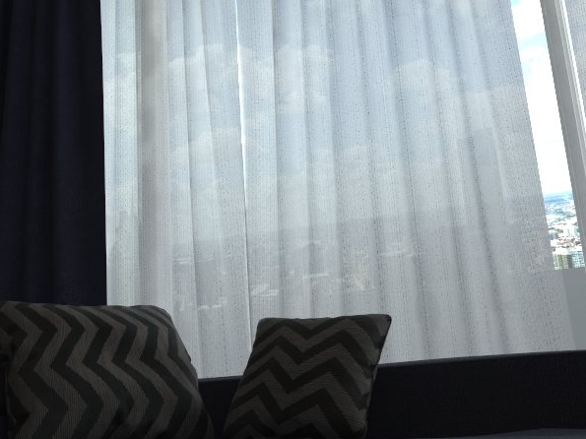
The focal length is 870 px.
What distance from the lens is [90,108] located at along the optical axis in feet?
12.0

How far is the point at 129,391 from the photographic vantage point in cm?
233

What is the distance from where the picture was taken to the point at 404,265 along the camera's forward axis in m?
3.14

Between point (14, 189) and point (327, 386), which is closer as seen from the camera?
point (327, 386)

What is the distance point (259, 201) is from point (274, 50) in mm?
594

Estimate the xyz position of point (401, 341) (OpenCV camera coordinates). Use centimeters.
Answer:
(37, 42, 308)

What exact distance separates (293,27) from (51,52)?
116 centimetres

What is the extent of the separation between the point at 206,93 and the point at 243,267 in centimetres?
75

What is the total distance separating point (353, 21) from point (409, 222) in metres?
0.85

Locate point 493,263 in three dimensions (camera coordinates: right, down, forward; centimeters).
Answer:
(67, 14, 294)

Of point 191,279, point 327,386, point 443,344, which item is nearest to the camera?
point 327,386

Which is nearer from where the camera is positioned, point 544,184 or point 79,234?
point 544,184

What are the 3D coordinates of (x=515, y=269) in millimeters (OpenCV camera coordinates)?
(750, 165, 2970)

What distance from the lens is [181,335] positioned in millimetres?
3385

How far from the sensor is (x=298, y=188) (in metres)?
3.33

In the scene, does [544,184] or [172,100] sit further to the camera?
[172,100]

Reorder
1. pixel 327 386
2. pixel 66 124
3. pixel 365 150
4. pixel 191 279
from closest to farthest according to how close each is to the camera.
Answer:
pixel 327 386
pixel 365 150
pixel 191 279
pixel 66 124

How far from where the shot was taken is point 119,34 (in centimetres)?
374

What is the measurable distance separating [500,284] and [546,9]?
103 cm

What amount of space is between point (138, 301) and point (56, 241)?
16.5 inches

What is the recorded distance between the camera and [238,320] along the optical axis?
3309 mm

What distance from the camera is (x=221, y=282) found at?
3.40 m

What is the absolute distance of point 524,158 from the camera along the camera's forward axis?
2.99 m
